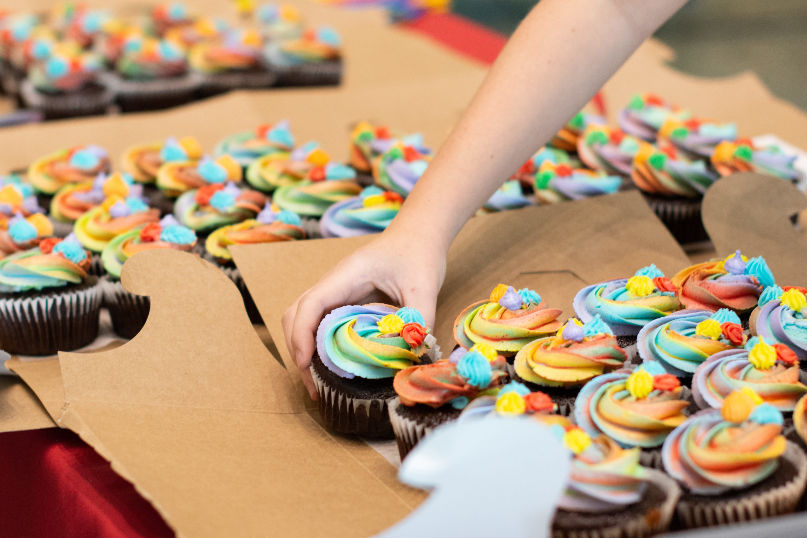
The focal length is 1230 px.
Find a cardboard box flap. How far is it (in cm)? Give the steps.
Pixel: (486, 259)
Edges: (247, 285), (673, 240)
Apparent size = sqrt((673 - 247)^2 + (285 - 240)^2) = 428 px
Physical size: about 25.3 cm
Distance = focal length * physical size / apparent size = 1230 * 25.3 / 428 = 72.7 cm
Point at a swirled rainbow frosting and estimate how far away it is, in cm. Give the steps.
Pixel: (726, 445)
Edges: (666, 471), (781, 421)
Apparent size = sqrt((781 - 666)^2 + (471 - 421)^2) = 125 px
Physical size: about 5.4 cm
Distance = focal length * physical size / apparent size = 1230 * 5.4 / 125 = 53.1 cm
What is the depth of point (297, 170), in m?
0.86
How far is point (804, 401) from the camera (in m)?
0.55
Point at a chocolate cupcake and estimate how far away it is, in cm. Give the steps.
Pixel: (365, 365)
Edges: (335, 429), (393, 306)
Apparent size = sqrt((393 - 335)^2 + (429 - 306)^2) = 136 px
Physical size: about 6.9 cm
Distance = focal length * physical size / apparent size = 1230 * 6.9 / 136 = 62.4 cm
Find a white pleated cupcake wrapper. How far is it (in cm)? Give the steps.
Pixel: (352, 411)
Edges: (317, 394), (393, 434)
Apparent size = sqrt((393 - 317)^2 + (434 - 394)^2) = 86 px
Physical size: about 4.4 cm
Distance = focal length * physical size / apparent size = 1230 * 4.4 / 86 = 62.9 cm
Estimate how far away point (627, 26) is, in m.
0.68
